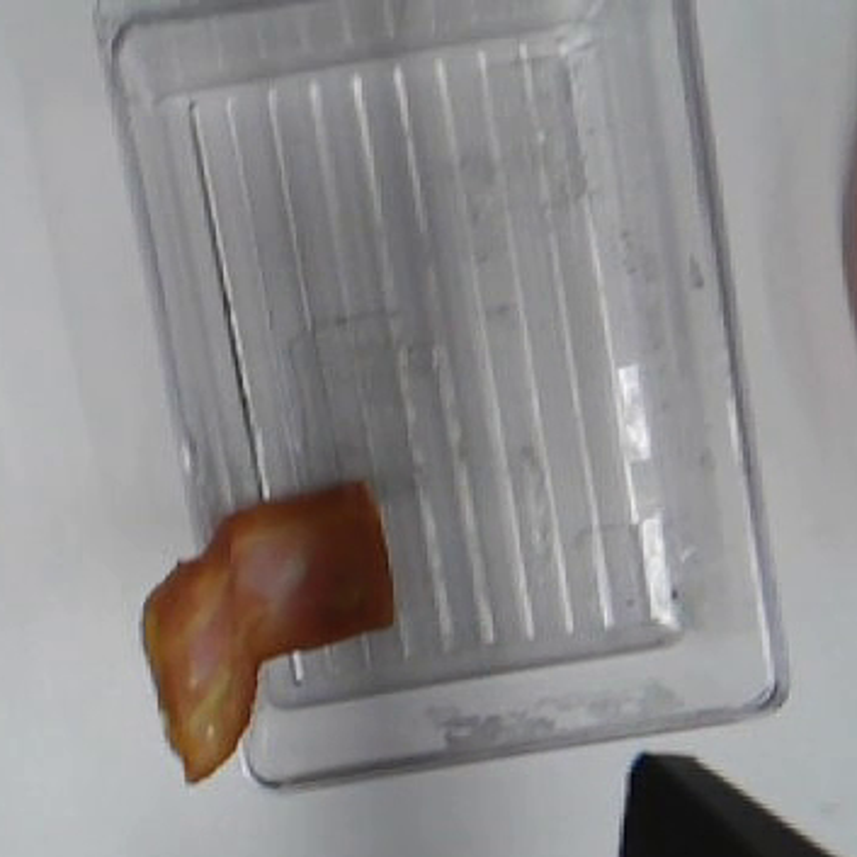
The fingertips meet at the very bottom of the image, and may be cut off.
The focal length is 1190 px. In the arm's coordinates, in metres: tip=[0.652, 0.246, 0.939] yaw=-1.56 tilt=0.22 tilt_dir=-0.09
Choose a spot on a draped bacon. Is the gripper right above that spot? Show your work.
Draped bacon: pixel (265, 598)
Where the gripper would land: (242, 545)
Offset right in the picture: about 0.007 m
Offset up in the picture: about -0.017 m
Picture right, in the arm's axes = (cos(yaw), sin(yaw)) = (cos(-1.56), sin(-1.56)) = (0.011, -1.000)
Picture up, in the arm's axes = (-sin(yaw), cos(yaw)) = (1.000, 0.011)
Move = offset right * picture right + offset up * picture up = 0.007 * (0.011, -1.000) + (-0.017) * (1.000, 0.011) = (-0.017, -0.007) m
Goal = tip + move = (0.652, 0.246) + (-0.017, -0.007) = (0.635, 0.239) m
Distance to move = sqrt((-0.017)^2 + (-0.007)^2) = 0.018 m
Lined up (within 0.02 m)? 0.018 < 0.02, so yes
